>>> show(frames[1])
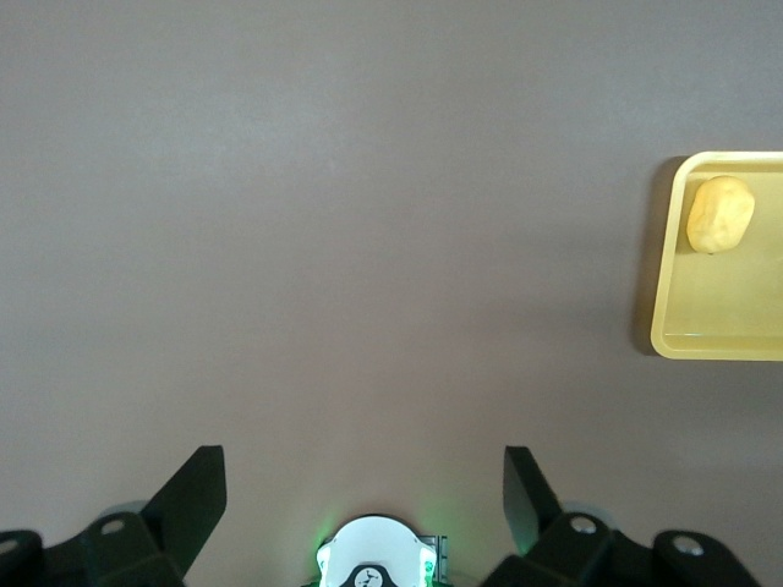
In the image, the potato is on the right.
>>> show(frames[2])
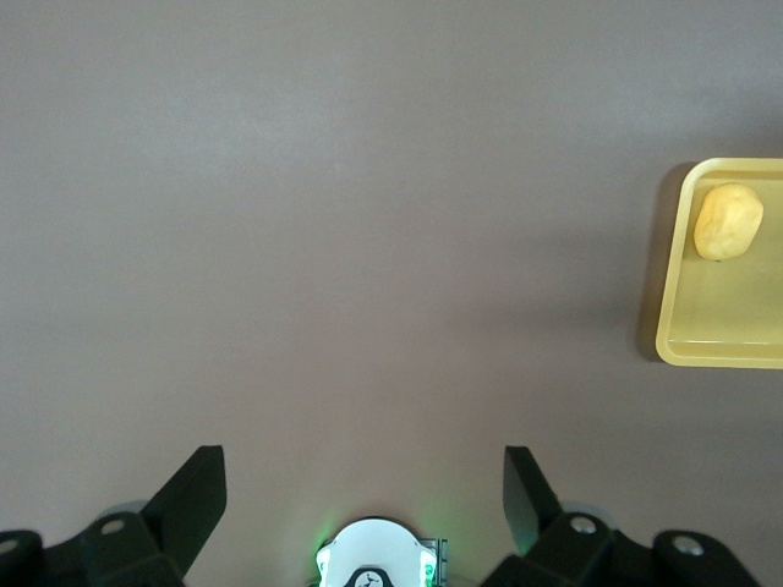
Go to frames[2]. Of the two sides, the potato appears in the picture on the right.
